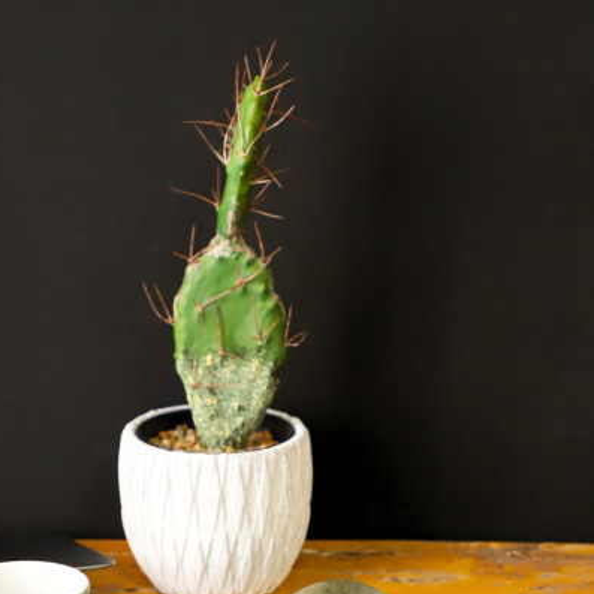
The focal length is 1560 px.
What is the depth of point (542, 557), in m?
1.189
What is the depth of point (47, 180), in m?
1.176
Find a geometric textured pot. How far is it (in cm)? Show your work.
Position in the image: (214, 510)
Edges: (120, 498), (307, 521)
Size in the image = sqrt((307 - 120)**2 + (521 - 498)**2) = 188 px
True size ~ 12.9 cm
Distance = focal length * true size / size in the image = 1560 * 12.9 / 188 = 107.0 cm
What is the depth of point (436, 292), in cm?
118.9
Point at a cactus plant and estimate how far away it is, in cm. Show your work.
Position in the image: (234, 285)
Edges: (219, 449), (261, 57)
Size in the image = sqrt((261 - 219)**2 + (449 - 57)**2) = 394 px
True size ~ 26.6 cm
Distance = focal length * true size / size in the image = 1560 * 26.6 / 394 = 105.3 cm
